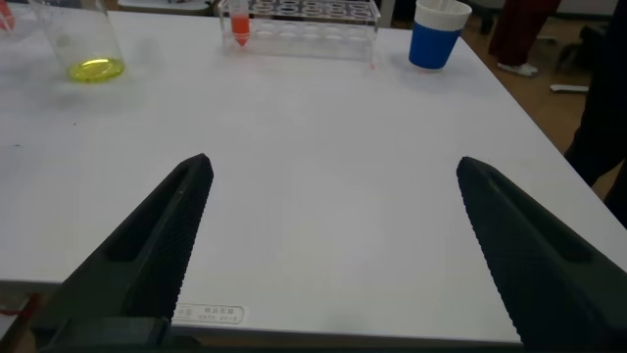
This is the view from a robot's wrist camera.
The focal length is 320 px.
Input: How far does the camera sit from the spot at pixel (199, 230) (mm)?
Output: The spot at pixel (199, 230) sits about 265 millimetres away.
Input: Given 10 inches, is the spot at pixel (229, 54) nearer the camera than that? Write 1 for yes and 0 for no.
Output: 0
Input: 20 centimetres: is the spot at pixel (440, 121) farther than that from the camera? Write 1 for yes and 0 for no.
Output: 1
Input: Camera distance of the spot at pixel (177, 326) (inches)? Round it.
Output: It's roughly 8 inches from the lens.
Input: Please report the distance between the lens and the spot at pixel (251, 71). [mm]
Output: Somewhere near 472 millimetres.
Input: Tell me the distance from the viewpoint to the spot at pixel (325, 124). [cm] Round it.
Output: I'd estimate 38 centimetres.
